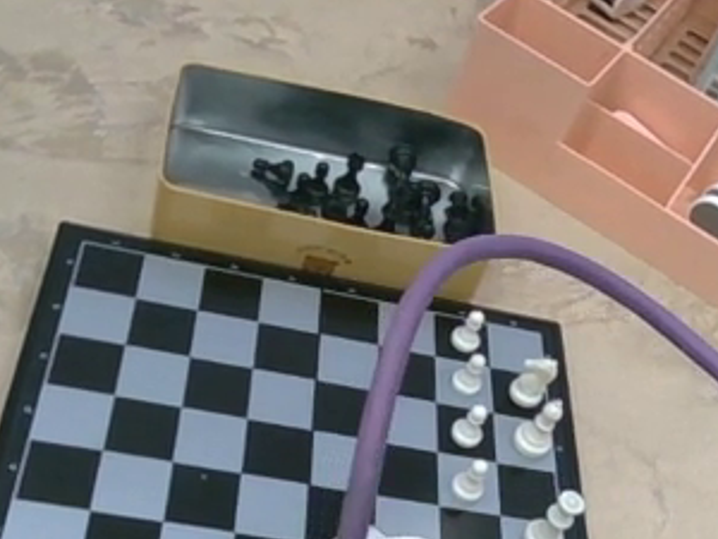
Find which of point [537, 513] and point [477, 154] lies farther from the camera. Reply in plain English.
That would be point [477, 154].
Say the depth of point [642, 197]. Reply in plain English.
I'd estimate 66.5 cm.
How far from point [477, 154] is point [613, 530]? Reply in plain English.
That's roughly 24.6 cm.
Depth of point [613, 530] from the viewer? Reply in plain English.
About 52.1 cm.
distance point [527, 473] and point [381, 68]
Reply in plain English.
It's about 35.1 cm.
Can you tell how far point [381, 68] is from the camera? Reply in plain English.
75.6 cm from the camera.
How far does point [178, 94] lie from the point of view of this shot? Reply in plain English.
Depth: 61.1 cm.
Point [527, 473] is how far from the camera? Reply in plain English.
51.3 cm from the camera.
